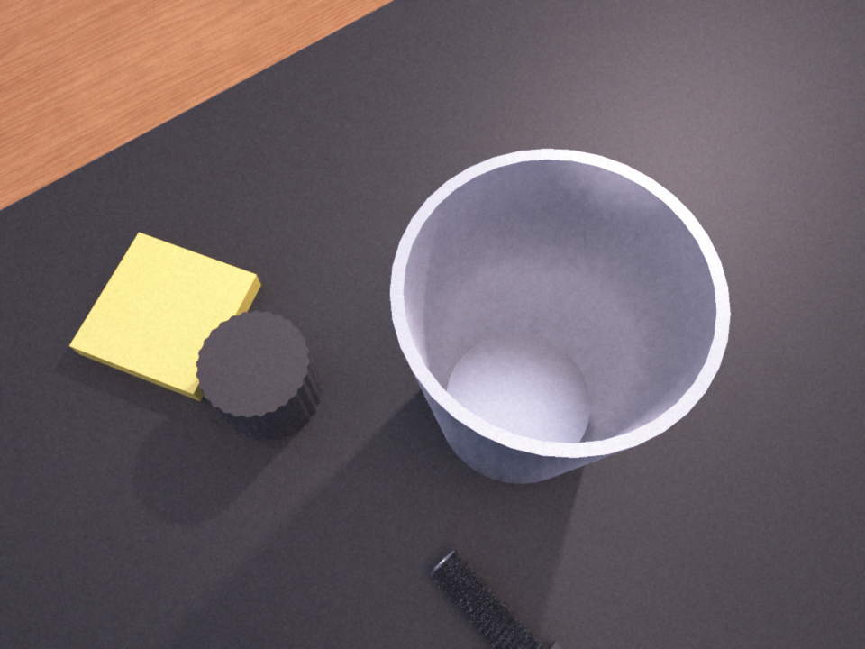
How far is the tile at column 163, row 313 from where the picture was taken?
About 26.0 centimetres from the camera.
Are the camera and the cap at column 259, row 375 separated by more than 10 centimetres? (yes/no)
yes
What is the depth separation between the spot at column 675, row 233 and the cup at column 557, row 311, the farther of the two?
The cup at column 557, row 311 is farther by 6.0 centimetres.
Is the spot at column 497, row 188 or is the spot at column 460, row 393 the farther one from the camera?
The farther one is the spot at column 460, row 393.
Please report how much more distance separates the camera from the spot at column 182, row 263 than from the spot at column 442, row 417.
by 8.5 centimetres
From the spot at column 182, row 263, how far is the tile at column 163, row 313?
Just about 2.0 centimetres.
How far is the spot at column 413, row 291 from me, looking through this camera?
It's roughly 18.6 centimetres from the lens.
